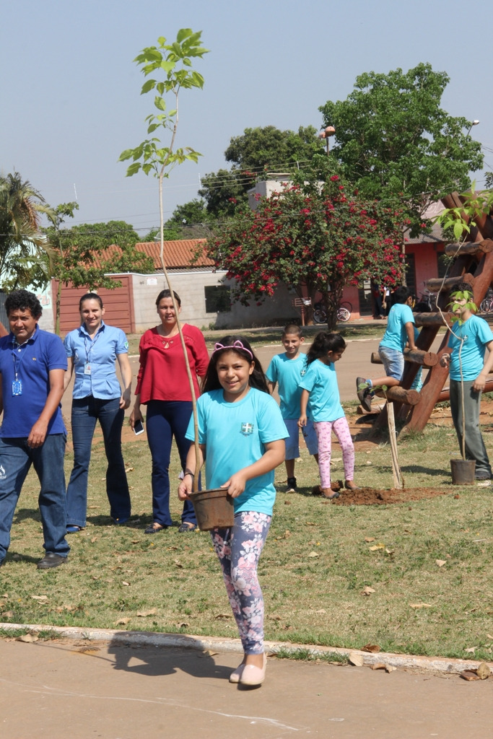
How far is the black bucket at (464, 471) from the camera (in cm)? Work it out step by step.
Opposite edges: (461, 459), (461, 485)
Real span ≈ 25.4 cm
Apparent span = 485 − 459 = 26 px
Focal length ≈ 920 px
Distance = focal length × real span / apparent span = 920 × 25.4 / 26 = 898.8 cm
